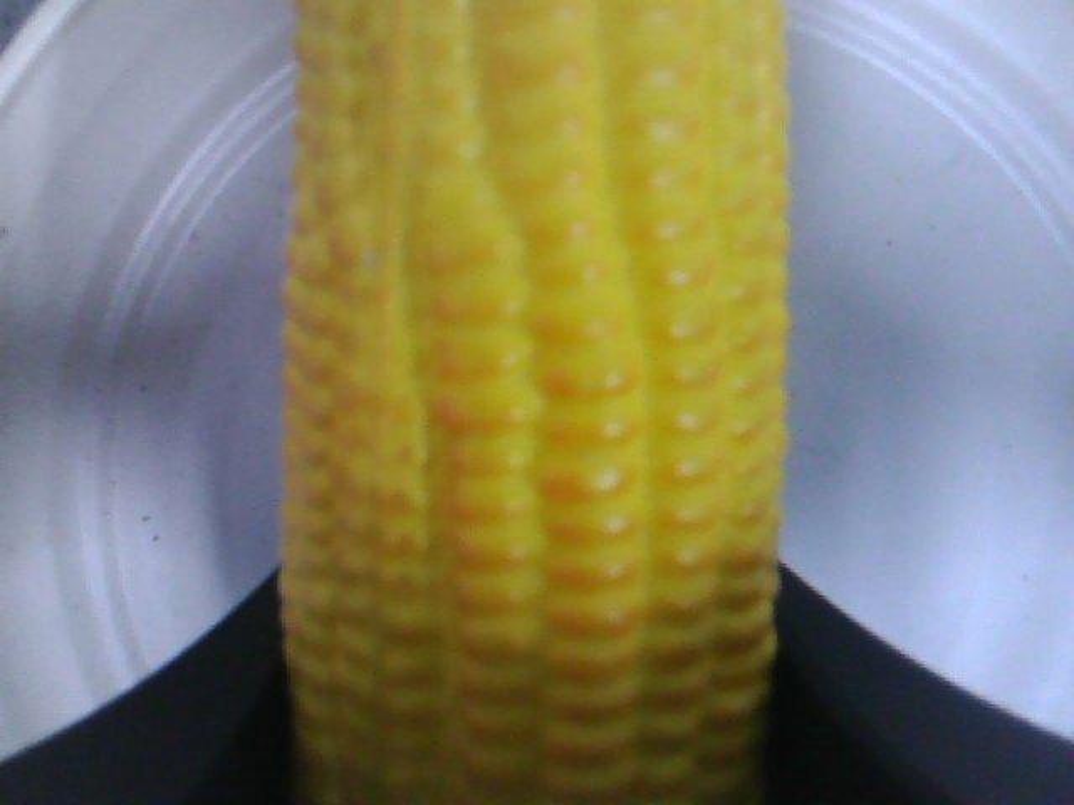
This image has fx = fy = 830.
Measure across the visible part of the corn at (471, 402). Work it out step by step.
True size ≈ 4.8 cm
Edge pixels: (287, 402), (784, 402)
Apparent size = 784 − 287 = 497 px
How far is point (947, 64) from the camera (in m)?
0.107
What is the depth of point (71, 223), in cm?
10.8
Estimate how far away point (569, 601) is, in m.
0.072
